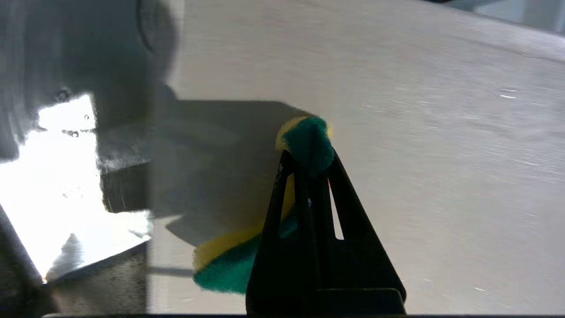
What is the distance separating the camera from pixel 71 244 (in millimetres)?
330

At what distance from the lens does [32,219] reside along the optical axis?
310 millimetres

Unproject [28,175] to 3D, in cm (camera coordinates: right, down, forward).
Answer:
(-27.2, 1.4, 30.4)

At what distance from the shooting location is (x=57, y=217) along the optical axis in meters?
0.323

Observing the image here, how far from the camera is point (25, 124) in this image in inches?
11.75

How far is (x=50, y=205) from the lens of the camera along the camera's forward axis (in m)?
0.318

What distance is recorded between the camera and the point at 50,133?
1.023ft

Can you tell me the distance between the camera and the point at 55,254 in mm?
322

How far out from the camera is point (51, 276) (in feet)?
1.052

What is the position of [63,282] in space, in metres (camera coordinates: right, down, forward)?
(-0.251, 0.137, 0.325)

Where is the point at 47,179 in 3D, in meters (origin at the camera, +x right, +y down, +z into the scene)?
(-0.260, 0.019, 0.315)

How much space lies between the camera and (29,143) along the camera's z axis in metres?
0.302
